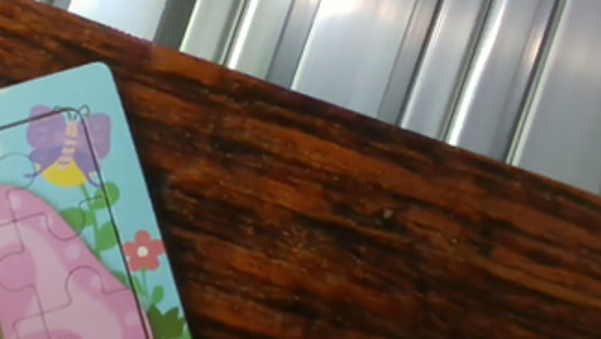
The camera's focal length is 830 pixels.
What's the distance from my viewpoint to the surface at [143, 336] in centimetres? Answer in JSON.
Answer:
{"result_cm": 26.3}
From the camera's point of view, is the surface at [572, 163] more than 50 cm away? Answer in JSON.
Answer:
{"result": false}
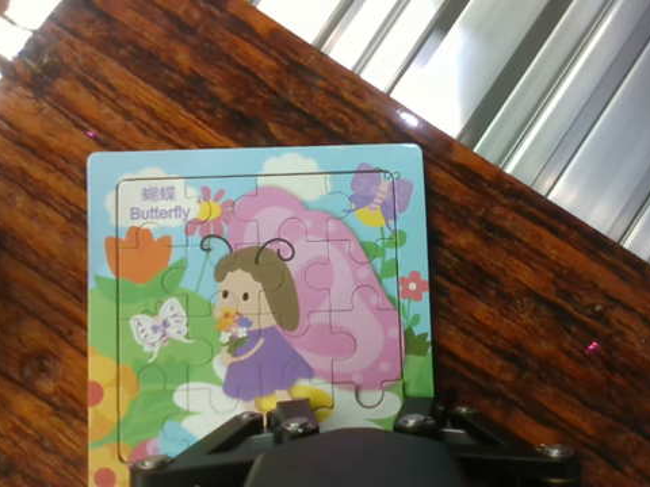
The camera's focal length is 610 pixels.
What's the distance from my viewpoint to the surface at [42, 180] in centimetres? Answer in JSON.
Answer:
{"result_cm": 28.5}
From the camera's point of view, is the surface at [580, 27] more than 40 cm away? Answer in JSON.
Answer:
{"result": false}
